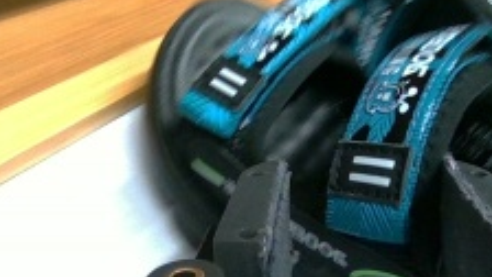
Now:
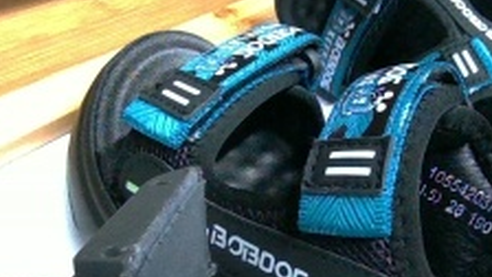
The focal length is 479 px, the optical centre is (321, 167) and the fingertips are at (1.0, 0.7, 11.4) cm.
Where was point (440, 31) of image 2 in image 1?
[469, 16]
